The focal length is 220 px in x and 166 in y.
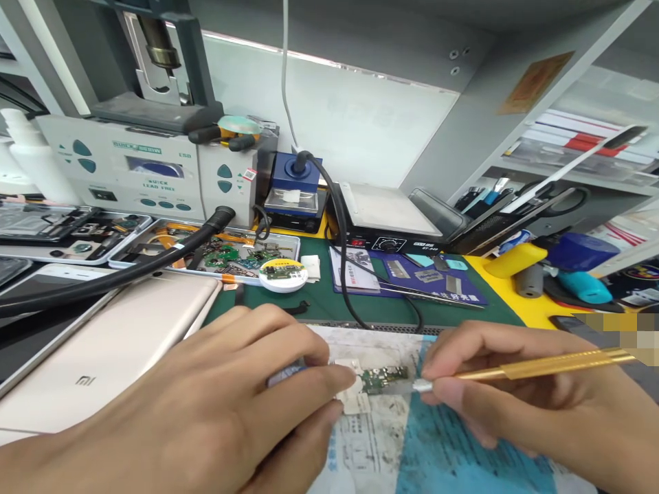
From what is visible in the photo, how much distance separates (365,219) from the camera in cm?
30.0

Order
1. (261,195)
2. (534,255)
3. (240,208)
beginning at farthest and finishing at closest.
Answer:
(534,255), (261,195), (240,208)

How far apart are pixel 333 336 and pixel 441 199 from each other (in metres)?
0.338

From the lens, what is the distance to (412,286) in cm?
28.1

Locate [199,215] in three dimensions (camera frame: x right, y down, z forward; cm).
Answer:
(-15.7, -5.0, 25.2)

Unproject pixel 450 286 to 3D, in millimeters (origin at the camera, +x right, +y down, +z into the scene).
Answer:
(154, 68, 299)

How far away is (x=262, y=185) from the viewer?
30.2 cm

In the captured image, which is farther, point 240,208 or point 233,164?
point 240,208

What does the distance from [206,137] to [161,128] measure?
0.045 meters

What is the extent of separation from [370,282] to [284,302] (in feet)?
0.347

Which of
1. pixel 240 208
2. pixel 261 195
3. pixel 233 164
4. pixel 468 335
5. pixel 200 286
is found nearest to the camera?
pixel 468 335

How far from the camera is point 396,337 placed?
0.179m

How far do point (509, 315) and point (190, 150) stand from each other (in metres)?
0.426

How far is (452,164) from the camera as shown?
0.374 meters

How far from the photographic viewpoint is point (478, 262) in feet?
1.235

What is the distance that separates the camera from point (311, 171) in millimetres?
320

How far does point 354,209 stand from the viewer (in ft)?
1.062

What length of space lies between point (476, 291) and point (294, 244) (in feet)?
0.829

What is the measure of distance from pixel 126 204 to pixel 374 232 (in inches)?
11.93

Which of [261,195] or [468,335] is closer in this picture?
[468,335]

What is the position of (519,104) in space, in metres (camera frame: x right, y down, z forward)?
(0.225, -0.225, 0.281)

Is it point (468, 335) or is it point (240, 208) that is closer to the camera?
point (468, 335)

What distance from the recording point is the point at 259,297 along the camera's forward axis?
0.216m
